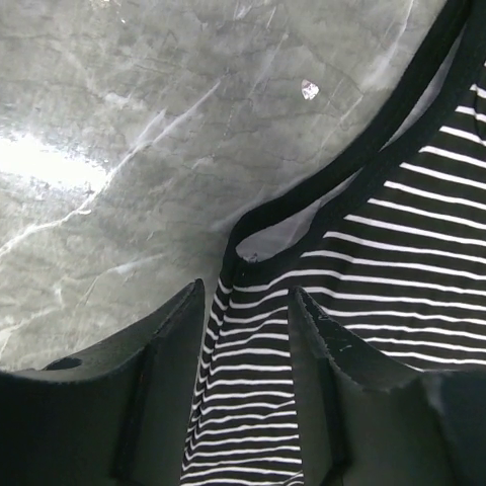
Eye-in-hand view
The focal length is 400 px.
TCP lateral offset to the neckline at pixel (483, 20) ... right 3.5 in
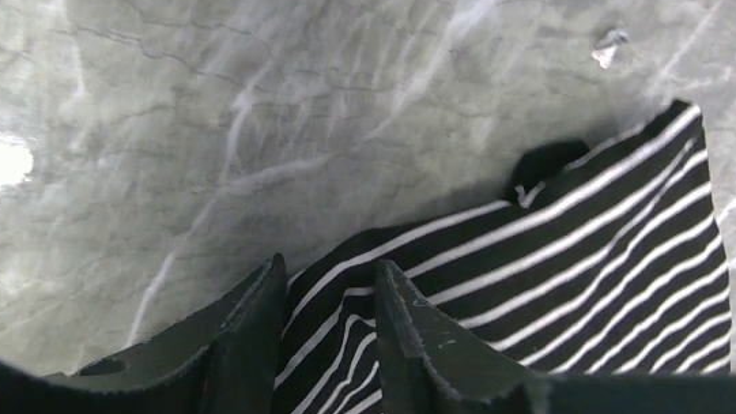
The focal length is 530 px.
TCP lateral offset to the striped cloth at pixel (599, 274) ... right 3.5 in
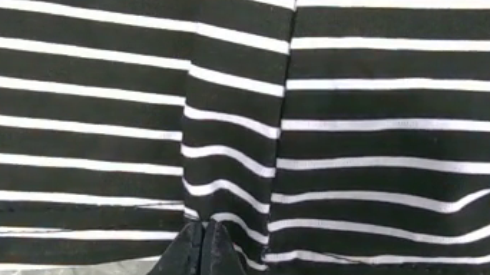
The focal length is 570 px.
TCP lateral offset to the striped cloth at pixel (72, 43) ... left 1.4 in
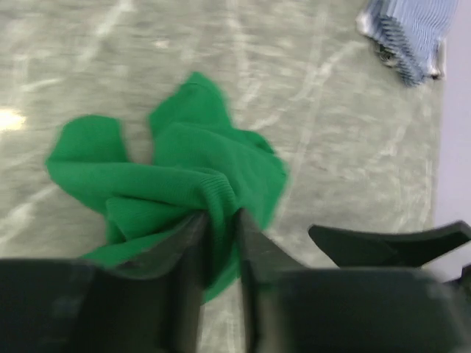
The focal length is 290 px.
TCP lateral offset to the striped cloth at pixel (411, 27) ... right 10.1 in
